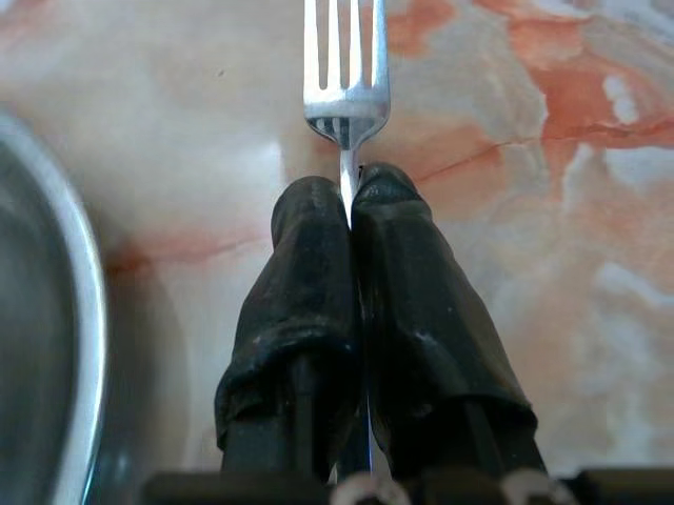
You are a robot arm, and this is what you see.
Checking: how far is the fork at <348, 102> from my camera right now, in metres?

About 0.120 metres

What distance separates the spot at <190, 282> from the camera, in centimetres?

About 12.4 centimetres

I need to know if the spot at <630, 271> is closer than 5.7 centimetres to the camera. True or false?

False

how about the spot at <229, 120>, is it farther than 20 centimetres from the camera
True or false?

False

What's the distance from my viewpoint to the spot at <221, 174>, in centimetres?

About 14.1 centimetres

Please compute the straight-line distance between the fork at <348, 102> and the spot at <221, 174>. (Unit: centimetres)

About 4.9 centimetres

